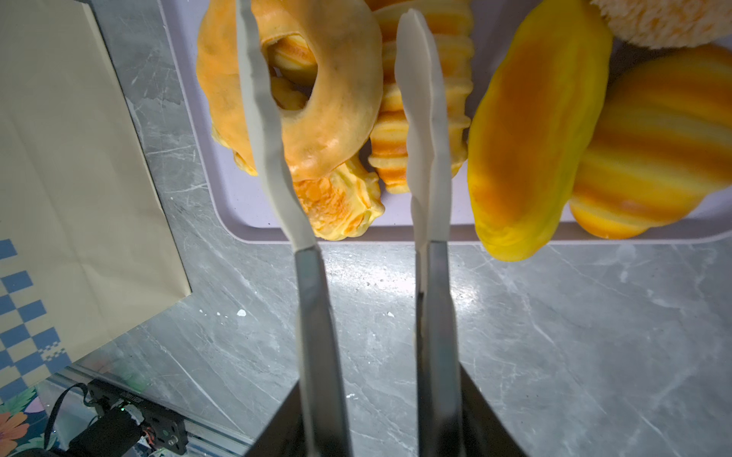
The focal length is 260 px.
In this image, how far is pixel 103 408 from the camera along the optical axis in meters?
0.417

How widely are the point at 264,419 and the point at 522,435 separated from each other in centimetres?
30.3

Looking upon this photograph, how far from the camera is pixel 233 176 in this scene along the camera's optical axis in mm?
237

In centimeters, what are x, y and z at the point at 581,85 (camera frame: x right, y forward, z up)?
(8.7, 11.3, 5.6)

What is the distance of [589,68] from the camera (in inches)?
4.41

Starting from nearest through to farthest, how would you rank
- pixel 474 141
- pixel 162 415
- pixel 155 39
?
pixel 474 141, pixel 155 39, pixel 162 415

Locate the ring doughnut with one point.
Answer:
[336,99]

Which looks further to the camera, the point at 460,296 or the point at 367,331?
the point at 367,331

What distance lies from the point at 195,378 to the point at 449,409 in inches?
16.92

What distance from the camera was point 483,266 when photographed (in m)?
0.198

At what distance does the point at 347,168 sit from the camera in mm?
164

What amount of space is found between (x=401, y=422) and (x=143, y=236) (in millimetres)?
322

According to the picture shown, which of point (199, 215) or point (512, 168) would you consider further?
point (199, 215)

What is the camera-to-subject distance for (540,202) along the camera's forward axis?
123 mm

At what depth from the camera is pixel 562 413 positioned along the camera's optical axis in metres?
0.212

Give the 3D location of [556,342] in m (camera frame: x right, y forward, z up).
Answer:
(0.133, 0.198, -0.088)

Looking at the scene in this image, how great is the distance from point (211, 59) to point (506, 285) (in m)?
0.232

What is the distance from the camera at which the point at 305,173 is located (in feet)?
0.471
